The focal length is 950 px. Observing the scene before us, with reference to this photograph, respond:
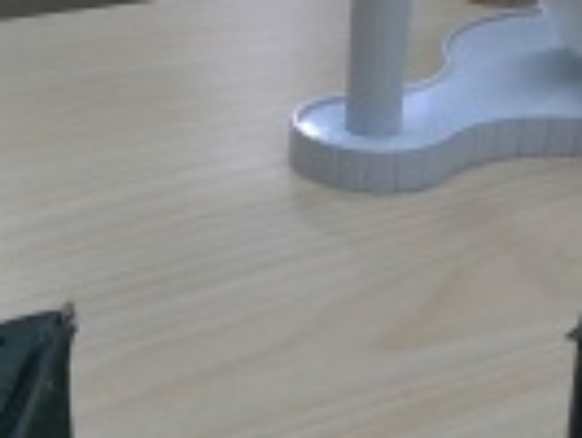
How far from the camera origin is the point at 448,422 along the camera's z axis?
0.21 meters

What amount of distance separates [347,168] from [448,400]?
0.393ft

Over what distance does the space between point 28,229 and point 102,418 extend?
101 mm

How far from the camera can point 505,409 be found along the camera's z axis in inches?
8.66

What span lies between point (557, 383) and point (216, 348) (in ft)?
0.28

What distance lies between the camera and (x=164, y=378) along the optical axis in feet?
0.74

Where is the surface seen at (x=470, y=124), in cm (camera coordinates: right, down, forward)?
(6.3, -3.2, 34.5)

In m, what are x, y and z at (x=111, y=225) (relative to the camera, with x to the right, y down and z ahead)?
(-0.057, 0.003, 0.299)

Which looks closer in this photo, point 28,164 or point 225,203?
point 225,203

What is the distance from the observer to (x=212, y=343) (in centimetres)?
24.1

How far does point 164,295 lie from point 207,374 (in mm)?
39

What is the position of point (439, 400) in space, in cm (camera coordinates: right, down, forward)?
(3.5, 4.3, 22.3)

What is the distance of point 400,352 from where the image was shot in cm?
24.0

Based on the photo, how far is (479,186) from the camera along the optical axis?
1.092 feet

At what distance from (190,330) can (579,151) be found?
0.592 ft

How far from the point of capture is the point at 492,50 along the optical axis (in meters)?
0.43

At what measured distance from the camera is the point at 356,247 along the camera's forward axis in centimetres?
29.1

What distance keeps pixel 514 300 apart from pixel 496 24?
234 mm

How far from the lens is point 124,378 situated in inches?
8.89
